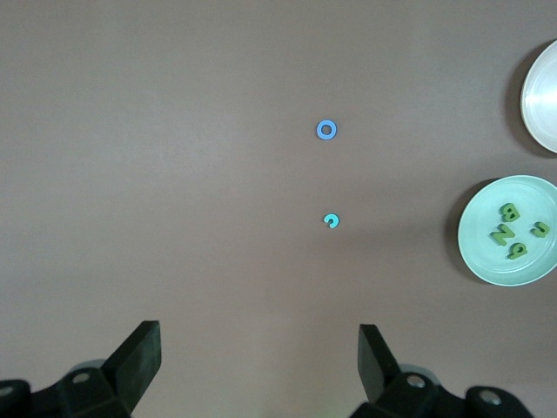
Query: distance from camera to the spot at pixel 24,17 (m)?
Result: Along the camera's viewing axis, the spot at pixel 24,17 is 0.563m out.
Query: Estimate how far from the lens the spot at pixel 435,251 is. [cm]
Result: The spot at pixel 435,251 appears at a camera distance of 61.7cm.
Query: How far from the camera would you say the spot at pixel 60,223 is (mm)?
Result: Looking through the camera, the spot at pixel 60,223 is about 618mm away.
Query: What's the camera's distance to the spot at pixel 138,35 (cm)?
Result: Relative to the camera, the spot at pixel 138,35 sits at a depth of 56.5cm.
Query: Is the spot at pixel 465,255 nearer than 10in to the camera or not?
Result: No
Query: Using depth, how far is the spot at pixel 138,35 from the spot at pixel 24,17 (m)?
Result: Going straight from the spot at pixel 138,35 to the spot at pixel 24,17 covers 0.190m.
